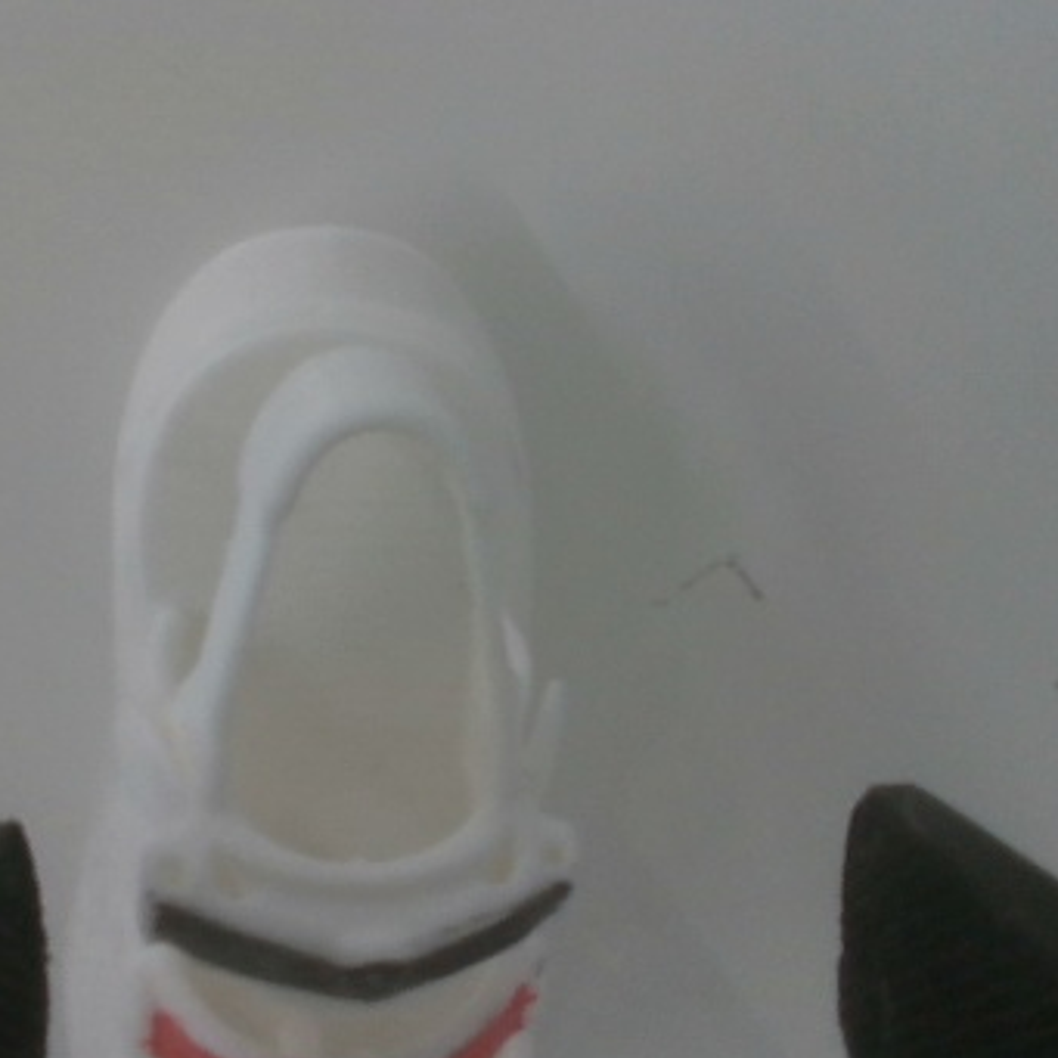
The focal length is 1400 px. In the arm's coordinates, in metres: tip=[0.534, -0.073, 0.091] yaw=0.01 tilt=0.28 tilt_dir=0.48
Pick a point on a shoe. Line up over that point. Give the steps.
Shoe: pixel (342, 739)
Where the gripper would land: (366, 752)
Gap right in the picture ~ -0.002 m
Gap up in the picture ~ -0.001 m
Picture right, in the arm's axes = (cos(yaw), sin(yaw)) = (cos(0.01), sin(0.01)) = (1.000, 0.010)
Picture up, in the arm's axes = (-sin(yaw), cos(yaw)) = (-0.010, 1.000)
Move = gap right * picture right + gap up * picture up = -0.002 * (1.000, 0.010) + (-0.001) * (-0.010, 1.000) = (-0.002, -0.001) m
Target = tip + move = (0.534, -0.073) + (-0.002, -0.001) = (0.532, -0.074) m
Distance to move = sqrt((-0.002)**2 + (-0.001)**2) = 0.002 m
Lined up to begin with (within 0.02 m)? 0.002 < 0.02, so yes
